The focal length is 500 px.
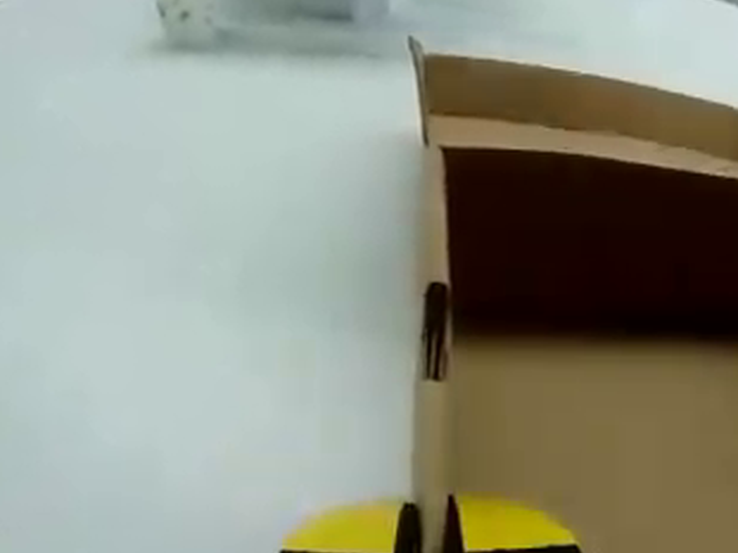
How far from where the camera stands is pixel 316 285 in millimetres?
245

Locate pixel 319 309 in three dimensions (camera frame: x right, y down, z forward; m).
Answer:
(-0.023, 0.015, 0.235)

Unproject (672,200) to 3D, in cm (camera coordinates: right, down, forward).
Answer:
(12.0, -3.1, 17.2)

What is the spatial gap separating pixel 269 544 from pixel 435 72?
0.884 feet

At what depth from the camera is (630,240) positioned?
0.186 meters

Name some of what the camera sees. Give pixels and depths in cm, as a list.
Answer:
- open brown shoe box [675,445]: 17.2 cm

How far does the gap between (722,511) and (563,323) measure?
0.112 metres

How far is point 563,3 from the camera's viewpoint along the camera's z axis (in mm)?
559

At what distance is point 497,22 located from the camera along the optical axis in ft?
1.606

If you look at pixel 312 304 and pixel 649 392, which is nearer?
pixel 649 392

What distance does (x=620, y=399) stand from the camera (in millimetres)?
189

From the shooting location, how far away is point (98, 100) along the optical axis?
1.308 ft

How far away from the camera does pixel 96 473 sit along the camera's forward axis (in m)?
0.180

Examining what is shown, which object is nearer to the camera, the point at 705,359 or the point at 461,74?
the point at 705,359

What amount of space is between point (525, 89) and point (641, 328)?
6.61 inches

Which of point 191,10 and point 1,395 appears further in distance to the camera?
point 191,10

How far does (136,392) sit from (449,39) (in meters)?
0.414

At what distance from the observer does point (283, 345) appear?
22.2 centimetres
